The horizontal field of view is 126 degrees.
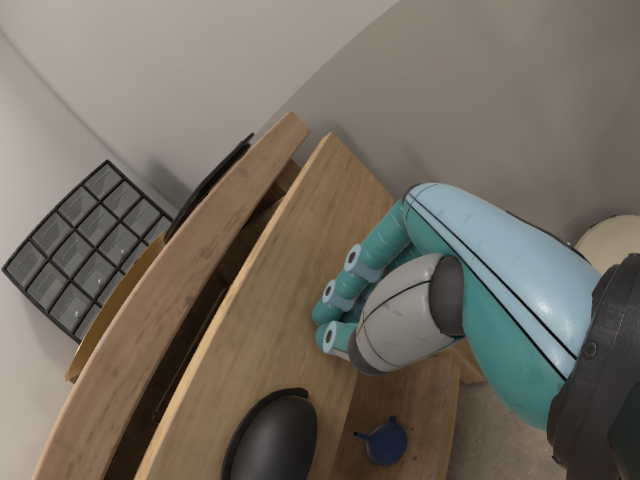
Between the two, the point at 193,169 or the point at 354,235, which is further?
the point at 193,169

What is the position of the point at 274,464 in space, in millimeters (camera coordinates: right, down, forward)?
(-24, 117, 119)

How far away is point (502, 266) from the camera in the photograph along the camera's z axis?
0.064 meters

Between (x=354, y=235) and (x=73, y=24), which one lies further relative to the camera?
(x=73, y=24)

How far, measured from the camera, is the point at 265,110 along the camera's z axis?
554 mm

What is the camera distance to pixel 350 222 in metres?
0.278

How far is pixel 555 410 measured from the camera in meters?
0.041

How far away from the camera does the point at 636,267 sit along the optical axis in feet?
0.116

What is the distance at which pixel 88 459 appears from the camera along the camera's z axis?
11.7cm

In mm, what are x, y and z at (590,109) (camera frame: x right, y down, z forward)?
(491, -237, 325)

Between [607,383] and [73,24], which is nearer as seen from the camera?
[607,383]

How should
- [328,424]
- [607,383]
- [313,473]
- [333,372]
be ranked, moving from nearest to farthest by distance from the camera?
[607,383], [313,473], [328,424], [333,372]

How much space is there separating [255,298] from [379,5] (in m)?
0.466

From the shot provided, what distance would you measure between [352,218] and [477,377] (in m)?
0.736

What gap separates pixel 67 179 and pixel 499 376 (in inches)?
40.29

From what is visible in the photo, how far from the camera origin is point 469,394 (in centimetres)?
72.2

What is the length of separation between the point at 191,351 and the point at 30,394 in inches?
21.79

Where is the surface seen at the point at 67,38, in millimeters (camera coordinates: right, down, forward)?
(-756, -603, 479)

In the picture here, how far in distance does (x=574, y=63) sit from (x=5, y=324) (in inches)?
52.37

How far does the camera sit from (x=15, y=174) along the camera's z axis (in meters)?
0.506

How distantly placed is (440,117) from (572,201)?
0.360 m

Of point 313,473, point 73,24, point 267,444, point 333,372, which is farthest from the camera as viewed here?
point 73,24

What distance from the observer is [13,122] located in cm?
51.0
